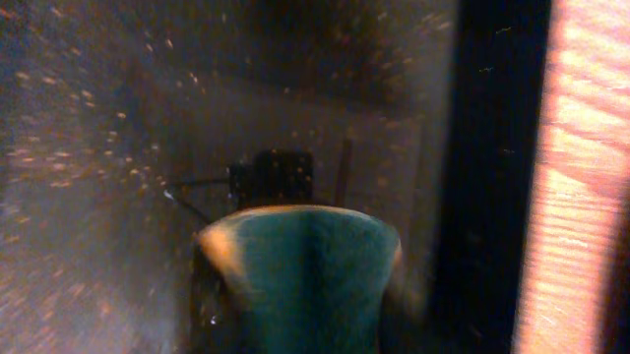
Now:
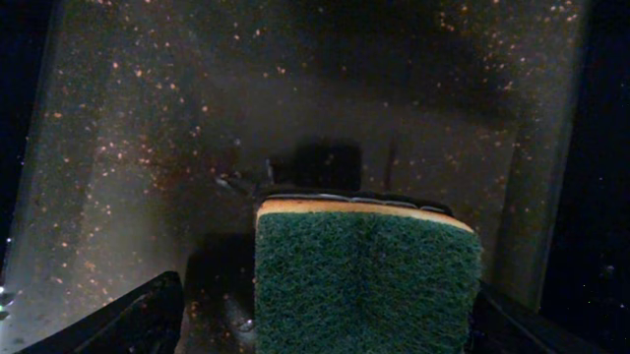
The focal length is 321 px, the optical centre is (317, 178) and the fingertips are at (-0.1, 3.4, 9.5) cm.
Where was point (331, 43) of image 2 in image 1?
[265, 45]
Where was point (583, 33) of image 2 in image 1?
[452, 41]
